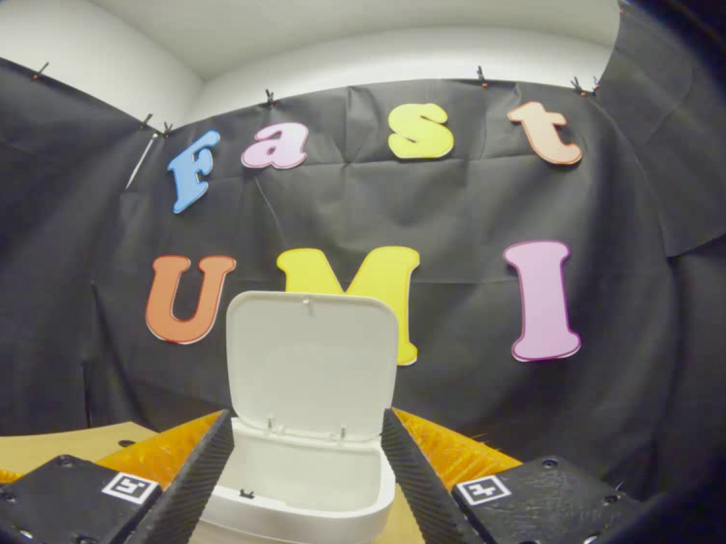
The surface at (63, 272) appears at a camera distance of 27.5 inches.
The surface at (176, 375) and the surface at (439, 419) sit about 27.6 inches from each other.
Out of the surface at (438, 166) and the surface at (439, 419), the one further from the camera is the surface at (438, 166).
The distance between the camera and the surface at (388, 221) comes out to 29.3 inches.
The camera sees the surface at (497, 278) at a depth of 25.0 inches.
